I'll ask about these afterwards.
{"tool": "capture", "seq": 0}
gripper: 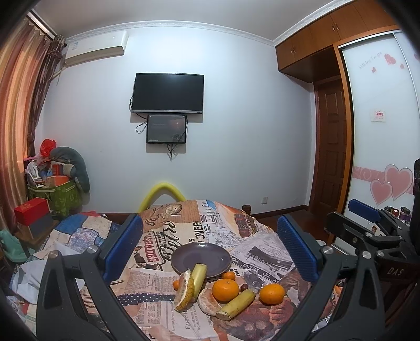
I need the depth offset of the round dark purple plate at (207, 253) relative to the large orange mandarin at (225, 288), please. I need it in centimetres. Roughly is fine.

Estimated 21 cm.

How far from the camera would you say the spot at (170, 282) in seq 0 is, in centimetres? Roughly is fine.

Maybe 36 cm.

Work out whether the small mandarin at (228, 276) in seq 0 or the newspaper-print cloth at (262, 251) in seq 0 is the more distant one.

Probably the newspaper-print cloth.

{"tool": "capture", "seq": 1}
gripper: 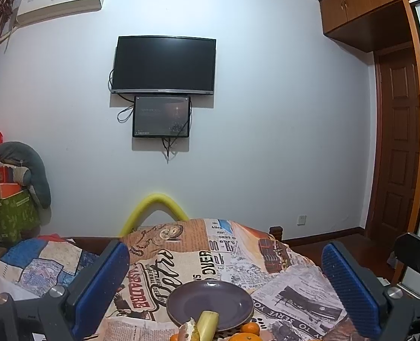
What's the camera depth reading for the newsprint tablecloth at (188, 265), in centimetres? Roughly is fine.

That's 66 cm.

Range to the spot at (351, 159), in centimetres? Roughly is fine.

The depth is 201 cm.

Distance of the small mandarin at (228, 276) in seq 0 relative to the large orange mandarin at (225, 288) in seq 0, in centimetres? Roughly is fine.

Straight line: 7 cm.

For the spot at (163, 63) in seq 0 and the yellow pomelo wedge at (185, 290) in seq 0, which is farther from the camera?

The spot at (163, 63) in seq 0, by depth.

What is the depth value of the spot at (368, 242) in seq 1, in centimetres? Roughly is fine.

193 cm or so.

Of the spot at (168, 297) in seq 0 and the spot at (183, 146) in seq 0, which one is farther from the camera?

The spot at (183, 146) in seq 0 is farther.

